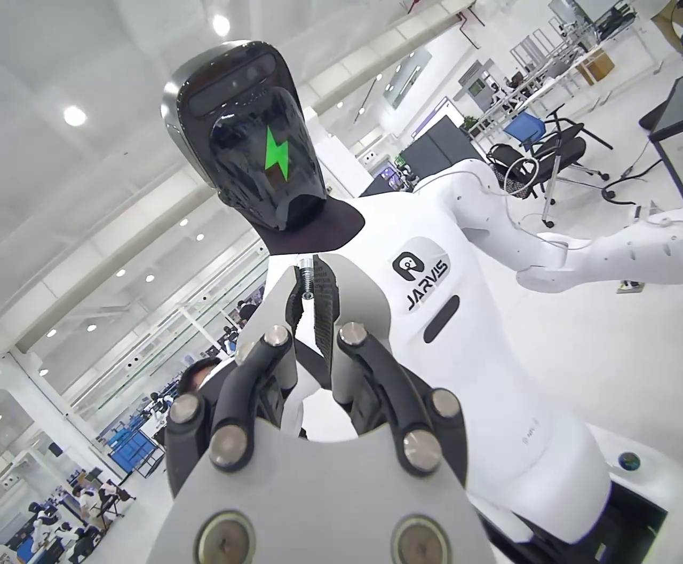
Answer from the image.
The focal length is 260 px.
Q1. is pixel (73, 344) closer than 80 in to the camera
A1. No.

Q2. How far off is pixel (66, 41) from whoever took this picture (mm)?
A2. Somewhere near 1881 mm.

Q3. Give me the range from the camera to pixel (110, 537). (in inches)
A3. 140.5 in, roughly.

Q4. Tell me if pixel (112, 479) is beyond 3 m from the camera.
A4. Yes.

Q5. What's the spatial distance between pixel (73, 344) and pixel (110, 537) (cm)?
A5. Estimated: 329.0 cm.

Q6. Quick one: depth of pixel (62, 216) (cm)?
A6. Somewhere near 307.0 cm.

